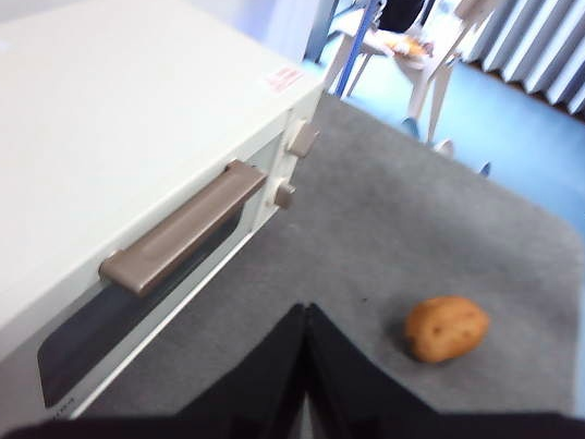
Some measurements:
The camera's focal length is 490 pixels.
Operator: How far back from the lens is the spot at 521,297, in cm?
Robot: 62.7cm.
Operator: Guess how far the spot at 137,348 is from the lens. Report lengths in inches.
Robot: 16.2in.
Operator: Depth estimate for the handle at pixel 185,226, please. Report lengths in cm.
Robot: 30.5cm.
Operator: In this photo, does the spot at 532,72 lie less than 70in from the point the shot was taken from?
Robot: Nope.
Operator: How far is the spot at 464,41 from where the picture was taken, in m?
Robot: 1.734m.
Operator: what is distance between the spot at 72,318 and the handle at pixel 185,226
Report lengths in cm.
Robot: 8.1cm.
